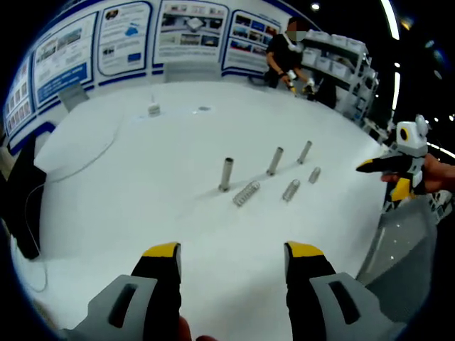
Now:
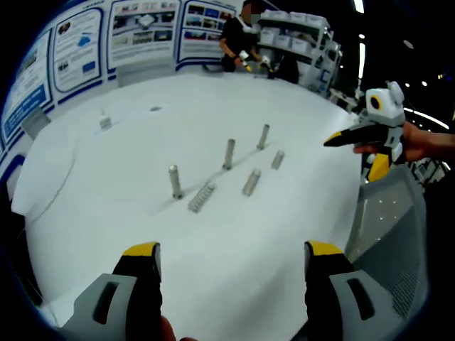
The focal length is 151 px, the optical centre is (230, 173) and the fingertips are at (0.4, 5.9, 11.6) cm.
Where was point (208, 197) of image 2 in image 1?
[252, 196]
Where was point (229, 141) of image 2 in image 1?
[278, 148]
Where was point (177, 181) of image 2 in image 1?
[229, 172]
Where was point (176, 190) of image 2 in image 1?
[224, 182]
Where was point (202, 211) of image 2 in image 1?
[245, 207]
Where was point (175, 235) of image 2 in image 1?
[215, 226]
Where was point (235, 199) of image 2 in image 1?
[275, 202]
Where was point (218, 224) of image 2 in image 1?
[258, 221]
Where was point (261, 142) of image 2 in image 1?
[301, 157]
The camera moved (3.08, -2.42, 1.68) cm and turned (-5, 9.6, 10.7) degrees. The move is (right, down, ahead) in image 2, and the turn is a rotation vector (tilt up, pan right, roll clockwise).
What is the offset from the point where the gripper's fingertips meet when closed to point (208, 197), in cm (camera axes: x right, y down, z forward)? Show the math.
Match in image 1: (252, 196)
Lens distortion: small
With the camera's turn undone = (252, 196) rotated by (5, -9.6, -10.7) degrees = (229, 180)
Shift in x = 229 - 208 = 21 px
Pixels from centre = 229 - 230 = -1 px
Depth = (focal length * move right - pixels from centre * move ahead) / shift = (151 * 3.08 - (-1) * 1.68) / 21 = (465.08 - (-1.68)) / 21 = 466.76 / 21 = 22.2 cm
Right of the camera = (x - centre x) * depth / focal length = (208 - 230) * 22.2 / 151 = -3.2 cm
Down from the camera = (y - centre y) * depth / focal length = (197 - 173) * 22.2 / 151 = 3.5 cm
Offset = (right, down, depth) - fingertips = (-3.2, 3.5, 22.2) - (0.4, 5.9, 11.6) = (-3.6, -2.4, 10.6) cm
Between the fingers? no
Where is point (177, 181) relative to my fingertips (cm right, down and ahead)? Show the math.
Match in image 1: (229, 172)
Lens distortion: too large to triangulate
Depth ~ 18.6 cm
Right of the camera ~ -6.8 cm
Down from the camera ~ 1.0 cm
Offset = (right, down, depth) - fingertips = (-6.8, 1.0, 18.6) - (0.4, 5.9, 11.6) = (-7.2, -4.9, 7.0) cm
Between the fingers? no
